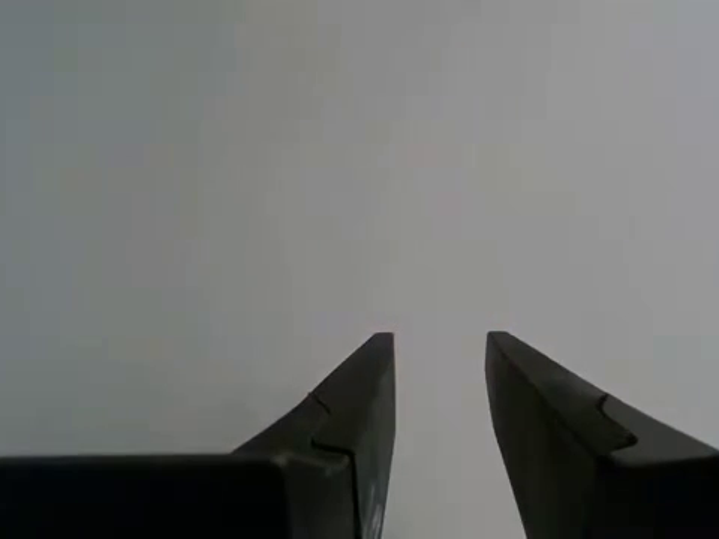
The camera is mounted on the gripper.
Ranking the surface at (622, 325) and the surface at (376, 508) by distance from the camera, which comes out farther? the surface at (622, 325)
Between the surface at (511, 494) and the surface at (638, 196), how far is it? 7 inches
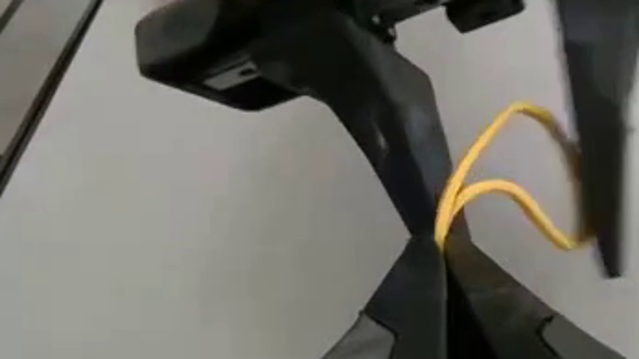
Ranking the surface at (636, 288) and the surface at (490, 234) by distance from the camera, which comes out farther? the surface at (490, 234)
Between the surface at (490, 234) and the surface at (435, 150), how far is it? 4 inches
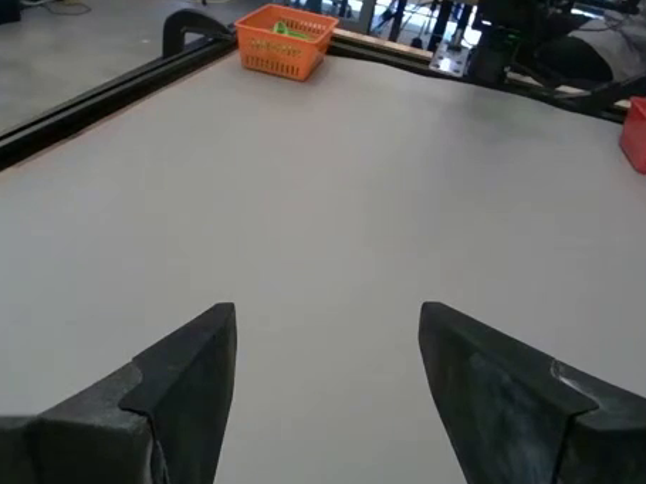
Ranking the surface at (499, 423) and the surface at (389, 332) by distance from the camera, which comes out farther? the surface at (389, 332)
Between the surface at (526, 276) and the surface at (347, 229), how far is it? 6 inches
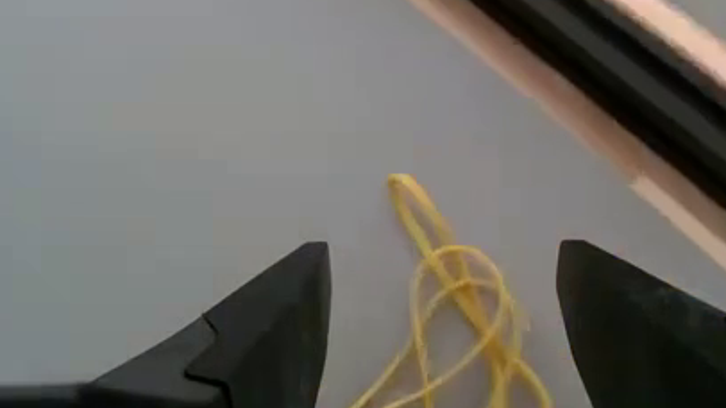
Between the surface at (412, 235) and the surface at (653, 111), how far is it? 3 inches
